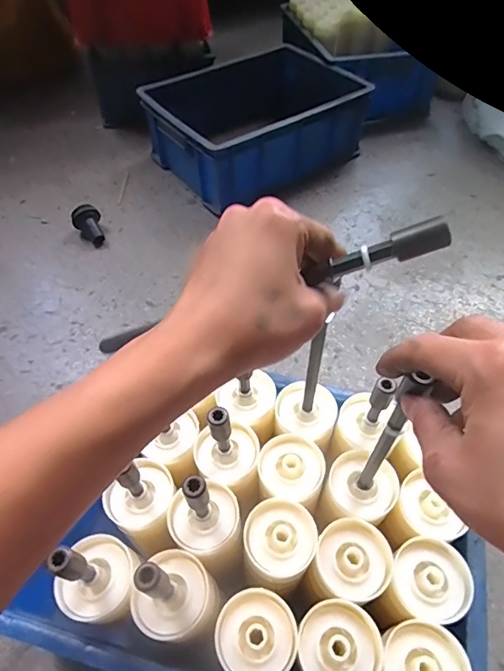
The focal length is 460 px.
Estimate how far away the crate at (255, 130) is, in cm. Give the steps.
Edges: (151, 155), (372, 91)
True size ≈ 49.7 cm
Size in the image = √((372 - 151)² + (155 - 91)²) = 230 px
Depth = focal length · true size / size in the image = 460 · 49.7 / 230 = 99.4 cm
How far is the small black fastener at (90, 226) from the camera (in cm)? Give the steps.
Edges: (76, 207), (103, 244)
True size ≈ 8.6 cm
Size in the image = √((103 - 76)² + (244 - 207)²) = 46 px
Depth = focal length · true size / size in the image = 460 · 8.6 / 46 = 86.0 cm
